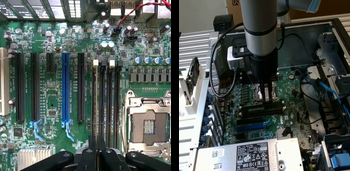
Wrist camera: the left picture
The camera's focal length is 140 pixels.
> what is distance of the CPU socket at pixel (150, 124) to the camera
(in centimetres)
roughly 19.7 cm
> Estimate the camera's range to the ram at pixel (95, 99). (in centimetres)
roughly 19.4 cm
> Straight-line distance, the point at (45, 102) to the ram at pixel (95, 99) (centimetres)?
roughly 6.9 cm
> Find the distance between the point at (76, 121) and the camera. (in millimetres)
roughly 196 mm
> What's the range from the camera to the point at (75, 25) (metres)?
roughly 0.192 m
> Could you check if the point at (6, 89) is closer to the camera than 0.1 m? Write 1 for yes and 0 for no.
0
